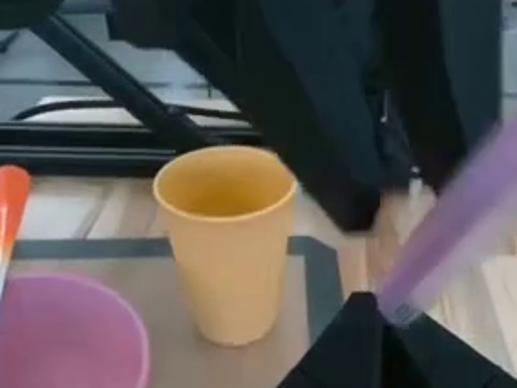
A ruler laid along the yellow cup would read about 11.8 centimeters.
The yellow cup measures 6.6 centimeters across.
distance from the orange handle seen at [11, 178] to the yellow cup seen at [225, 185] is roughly 11.9 centimeters
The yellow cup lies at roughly 36.5 centimeters from the camera.
